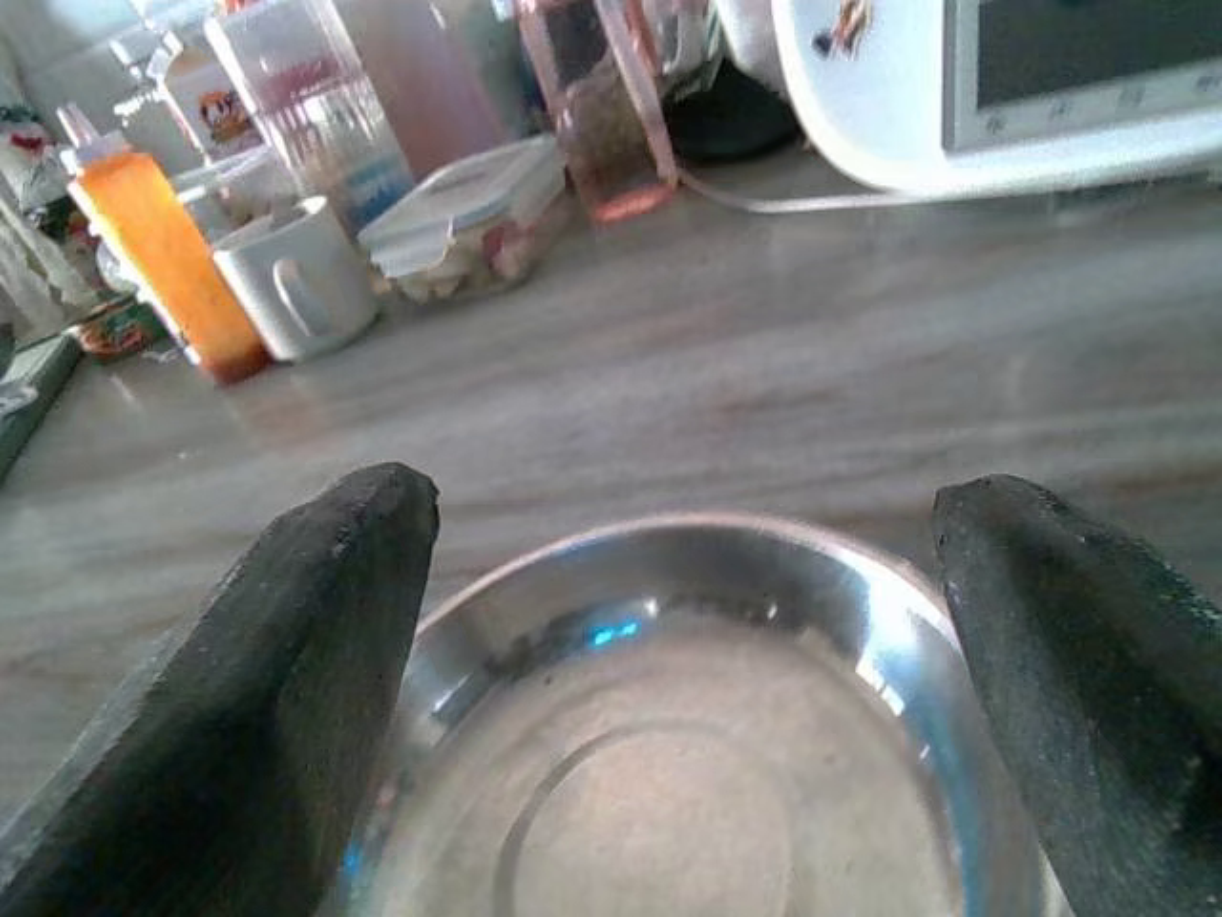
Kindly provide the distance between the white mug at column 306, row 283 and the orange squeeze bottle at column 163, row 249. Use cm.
around 9.7 centimeters

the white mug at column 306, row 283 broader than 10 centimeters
no

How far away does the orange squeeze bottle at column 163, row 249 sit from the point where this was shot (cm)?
around 49.8 centimeters

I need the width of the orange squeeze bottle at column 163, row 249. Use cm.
around 4.9 centimeters

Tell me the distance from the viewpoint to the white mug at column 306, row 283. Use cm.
around 49.5 centimeters

